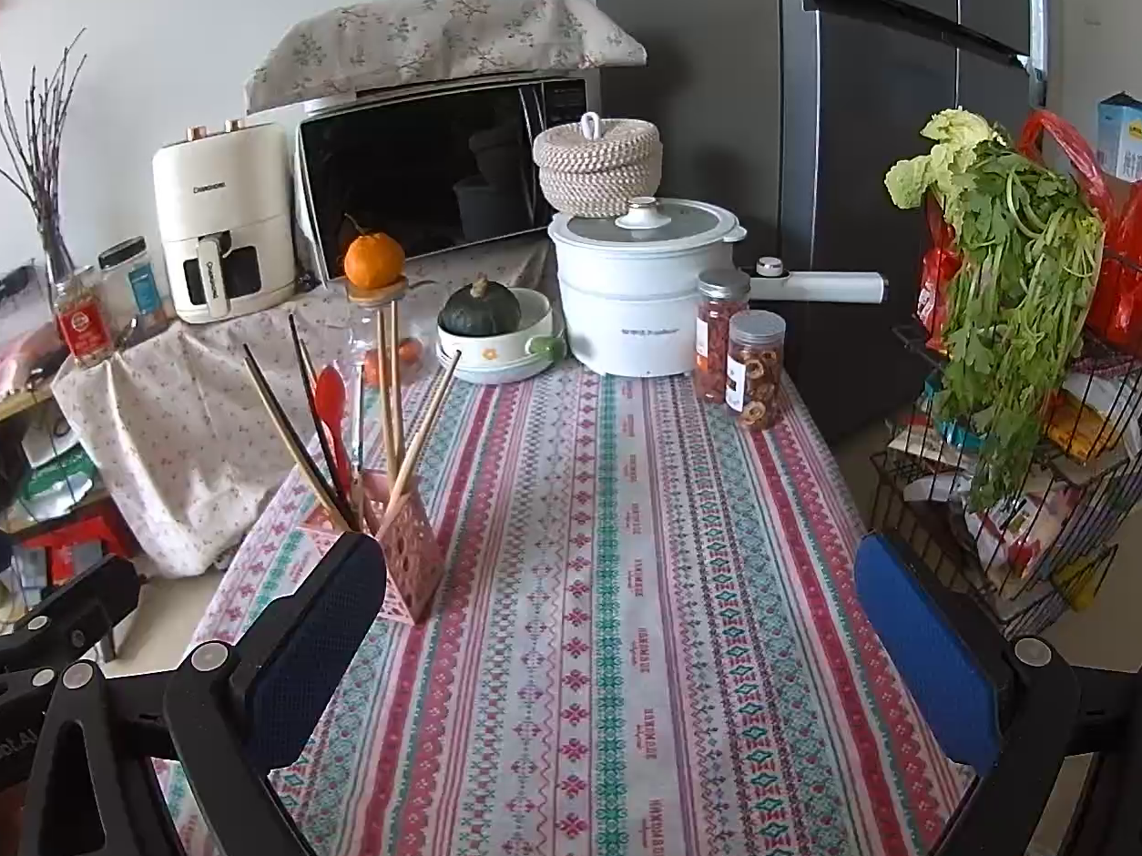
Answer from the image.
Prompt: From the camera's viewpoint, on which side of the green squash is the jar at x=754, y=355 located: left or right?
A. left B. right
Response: B

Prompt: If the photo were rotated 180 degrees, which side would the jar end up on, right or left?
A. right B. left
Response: B

